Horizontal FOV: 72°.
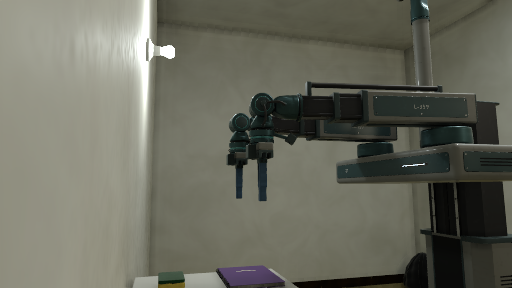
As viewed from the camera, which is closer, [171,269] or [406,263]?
[171,269]

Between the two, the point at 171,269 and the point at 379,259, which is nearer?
the point at 171,269

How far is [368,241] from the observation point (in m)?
3.909

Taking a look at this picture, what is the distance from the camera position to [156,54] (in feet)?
5.041

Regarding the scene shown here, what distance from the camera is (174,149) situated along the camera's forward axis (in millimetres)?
3475

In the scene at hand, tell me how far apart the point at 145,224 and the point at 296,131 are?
4.216 ft

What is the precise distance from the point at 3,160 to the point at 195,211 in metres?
3.382

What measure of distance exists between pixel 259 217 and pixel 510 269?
8.867ft

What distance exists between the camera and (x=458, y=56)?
3548mm

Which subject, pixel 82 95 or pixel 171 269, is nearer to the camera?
pixel 82 95

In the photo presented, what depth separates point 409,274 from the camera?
3.709m

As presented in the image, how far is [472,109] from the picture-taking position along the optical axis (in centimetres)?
96.4

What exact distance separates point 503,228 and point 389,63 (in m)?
3.535

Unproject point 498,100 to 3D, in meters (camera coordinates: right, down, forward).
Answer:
(2.150, -0.386, 3.112)

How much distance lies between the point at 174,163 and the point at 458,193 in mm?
2752

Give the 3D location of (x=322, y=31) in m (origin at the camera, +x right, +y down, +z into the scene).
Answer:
(0.724, -1.225, 3.820)

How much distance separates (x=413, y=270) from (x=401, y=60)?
8.032ft

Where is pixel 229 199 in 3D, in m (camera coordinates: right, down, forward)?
(-0.269, 0.563, 3.558)

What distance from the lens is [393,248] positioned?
398.1 cm

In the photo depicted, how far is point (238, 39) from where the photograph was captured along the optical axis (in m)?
3.796

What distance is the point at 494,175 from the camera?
0.855 m

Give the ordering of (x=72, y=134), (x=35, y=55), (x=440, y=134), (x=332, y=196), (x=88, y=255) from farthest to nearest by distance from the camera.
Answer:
(x=332, y=196)
(x=440, y=134)
(x=88, y=255)
(x=72, y=134)
(x=35, y=55)

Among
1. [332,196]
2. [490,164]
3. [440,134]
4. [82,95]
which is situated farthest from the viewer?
[332,196]
